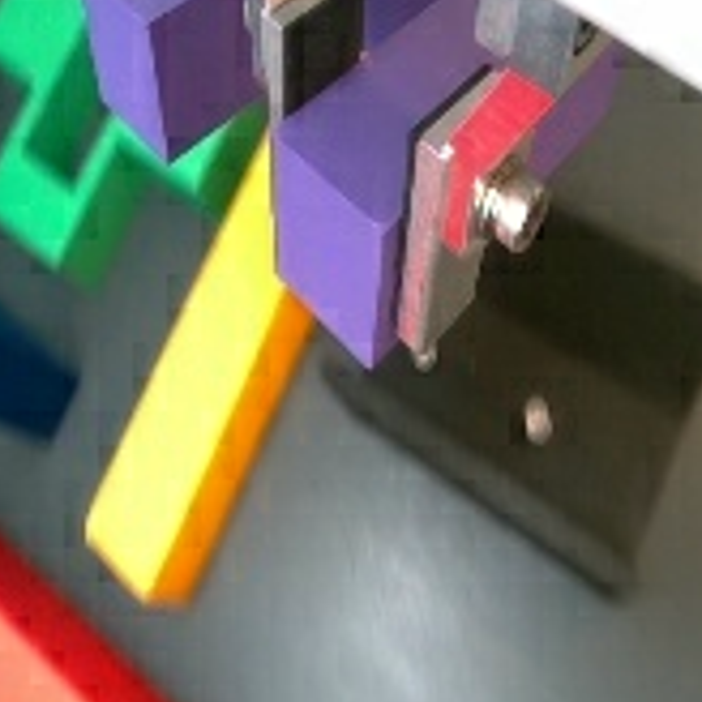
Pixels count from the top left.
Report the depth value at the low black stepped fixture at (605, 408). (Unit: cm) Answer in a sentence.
From the lens, the low black stepped fixture at (605, 408) is about 26.3 cm away.
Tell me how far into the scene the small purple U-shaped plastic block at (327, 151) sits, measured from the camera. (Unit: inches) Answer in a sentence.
In camera coordinates, the small purple U-shaped plastic block at (327, 151) has a depth of 5.4 in.
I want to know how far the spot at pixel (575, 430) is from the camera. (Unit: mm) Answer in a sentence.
The spot at pixel (575, 430) lies at roughly 264 mm from the camera.
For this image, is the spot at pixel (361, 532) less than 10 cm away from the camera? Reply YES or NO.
NO
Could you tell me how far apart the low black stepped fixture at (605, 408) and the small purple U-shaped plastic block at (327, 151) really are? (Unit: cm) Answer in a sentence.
The distance of the low black stepped fixture at (605, 408) from the small purple U-shaped plastic block at (327, 151) is about 17.1 cm.
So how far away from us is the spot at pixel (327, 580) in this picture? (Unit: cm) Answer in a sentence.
Measured from the camera, the spot at pixel (327, 580) is 27.9 cm away.
